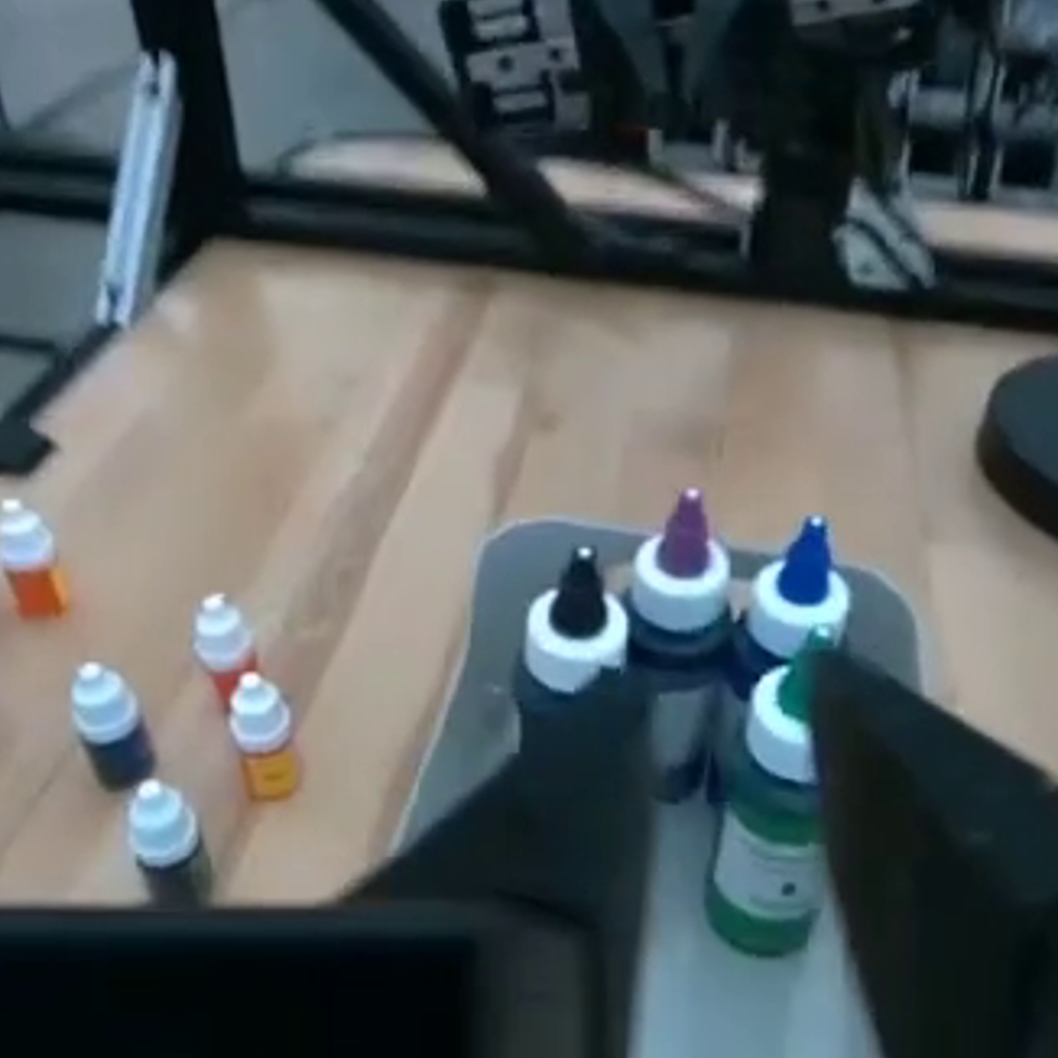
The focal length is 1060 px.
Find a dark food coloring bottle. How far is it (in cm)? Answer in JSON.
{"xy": [679, 621], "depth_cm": 29.9}
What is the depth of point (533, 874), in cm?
6.3
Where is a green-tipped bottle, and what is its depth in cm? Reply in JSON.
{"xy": [767, 881], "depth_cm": 28.6}
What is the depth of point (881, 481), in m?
0.506
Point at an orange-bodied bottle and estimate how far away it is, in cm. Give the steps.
Location: (30, 569)
Endpoints: (14, 502), (45, 618)
Apparent size = √((45 − 14)² + (618 − 502)²) = 120 px
Physical size ≈ 4.6 cm
Depth = focal length × physical size ÷ apparent size = 1060 × 4.6 ÷ 120 = 40.6 cm
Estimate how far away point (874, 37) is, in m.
0.395
